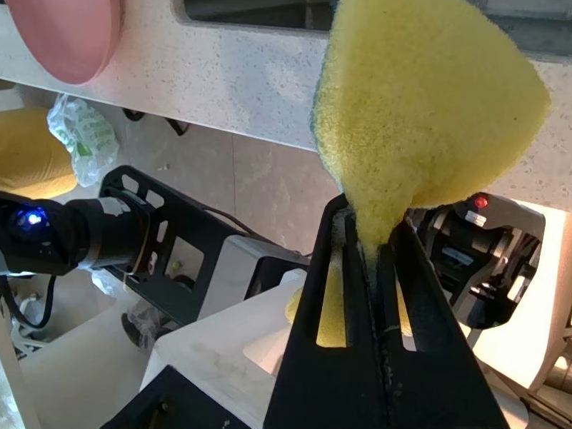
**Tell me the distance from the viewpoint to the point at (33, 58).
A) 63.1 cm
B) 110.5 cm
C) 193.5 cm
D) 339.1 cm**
A) 63.1 cm

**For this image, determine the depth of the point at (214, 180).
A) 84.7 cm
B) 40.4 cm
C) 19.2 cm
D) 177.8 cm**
D) 177.8 cm

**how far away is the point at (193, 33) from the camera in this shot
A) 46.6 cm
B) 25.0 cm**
A) 46.6 cm

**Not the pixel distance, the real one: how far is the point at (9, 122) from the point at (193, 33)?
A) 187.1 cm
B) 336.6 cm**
A) 187.1 cm

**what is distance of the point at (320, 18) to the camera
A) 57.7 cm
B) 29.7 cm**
A) 57.7 cm

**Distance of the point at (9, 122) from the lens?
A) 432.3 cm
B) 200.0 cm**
B) 200.0 cm

